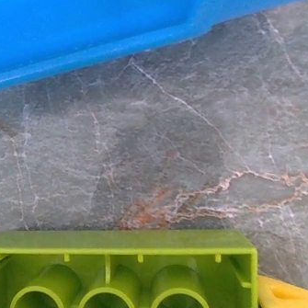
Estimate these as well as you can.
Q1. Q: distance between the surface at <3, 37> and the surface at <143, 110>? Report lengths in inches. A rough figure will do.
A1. ~2 in

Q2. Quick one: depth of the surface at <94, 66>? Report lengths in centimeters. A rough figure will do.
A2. ~10 cm

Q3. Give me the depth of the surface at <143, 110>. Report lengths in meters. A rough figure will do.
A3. ~0.10 m

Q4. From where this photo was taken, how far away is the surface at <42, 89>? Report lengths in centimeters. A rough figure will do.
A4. ~10 cm

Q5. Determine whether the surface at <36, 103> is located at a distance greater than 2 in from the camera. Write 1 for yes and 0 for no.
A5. 1

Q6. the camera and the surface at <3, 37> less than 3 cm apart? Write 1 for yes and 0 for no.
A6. 0

